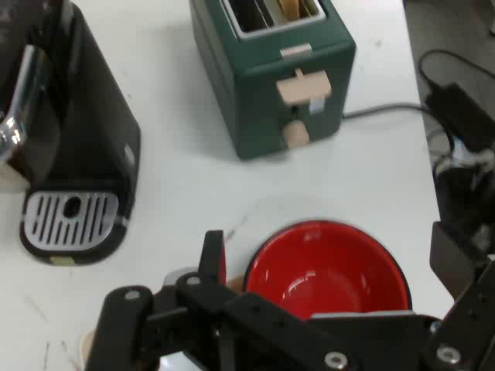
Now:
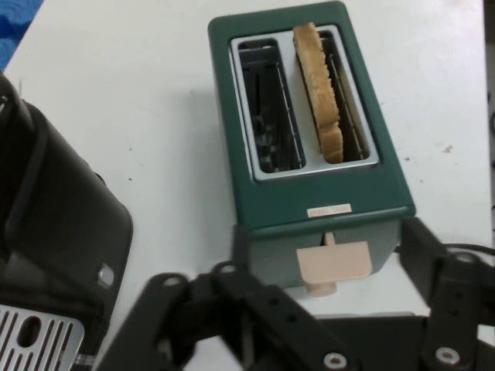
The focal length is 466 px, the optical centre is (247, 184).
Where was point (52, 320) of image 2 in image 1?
[90, 197]
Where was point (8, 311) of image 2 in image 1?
[50, 197]
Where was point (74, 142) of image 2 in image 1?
hidden
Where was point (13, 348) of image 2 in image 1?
[61, 221]
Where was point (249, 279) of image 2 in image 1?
on the gripper
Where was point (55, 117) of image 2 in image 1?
hidden
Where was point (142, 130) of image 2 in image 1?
[131, 61]
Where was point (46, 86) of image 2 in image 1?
hidden
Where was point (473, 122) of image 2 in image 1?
[394, 22]
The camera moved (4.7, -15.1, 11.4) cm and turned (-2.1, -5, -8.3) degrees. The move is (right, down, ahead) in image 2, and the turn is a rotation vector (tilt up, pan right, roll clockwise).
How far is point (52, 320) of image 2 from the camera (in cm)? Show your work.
In image 1: (90, 197)
Lens distortion: small
Corrected for the turn = (90, 197) rotated by (2.1, 5, 8.3) degrees = (135, 161)
Disparity in y = 161 - 320 = -159 px
Pixels from centre = 161 - 184 = -23 px
Depth = (focal length × move down - pixels from centre × move ahead) / disparity = (466 × (-15.1) - (-23) × 11.4) / (-159) = (-7036.6 - (-262.2)) / (-159) = -6774.4 / (-159) = 42.6 cm
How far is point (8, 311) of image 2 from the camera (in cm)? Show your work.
In image 1: (50, 197)
Lens distortion: small
Corrected for the turn = (50, 197) rotated by (2.1, 5, 8.3) degrees = (97, 155)
Disparity in y = 155 - 311 = -156 px
Pixels from centre = 155 - 184 = -29 px
Depth = (focal length × move down - pixels from centre × move ahead) / disparity = (466 × (-15.1) - (-29) × 11.4) / (-156) = (-7036.6 - (-330.6)) / (-156) = -6706 / (-156) = 43.0 cm
